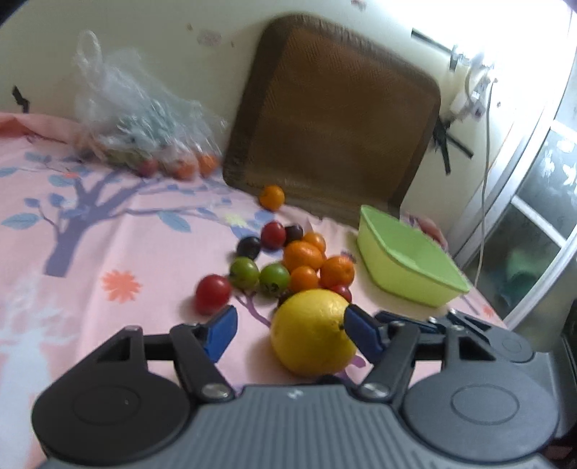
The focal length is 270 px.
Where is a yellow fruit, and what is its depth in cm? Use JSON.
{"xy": [309, 341], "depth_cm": 15.6}
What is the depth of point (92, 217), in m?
0.203
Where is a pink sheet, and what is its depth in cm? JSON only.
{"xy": [101, 249], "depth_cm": 18.0}
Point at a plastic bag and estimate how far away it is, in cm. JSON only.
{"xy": [137, 126], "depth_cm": 27.1}
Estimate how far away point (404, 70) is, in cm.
38.0
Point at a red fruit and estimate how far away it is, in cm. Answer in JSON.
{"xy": [213, 290], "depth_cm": 18.1}
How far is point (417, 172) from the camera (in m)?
0.542
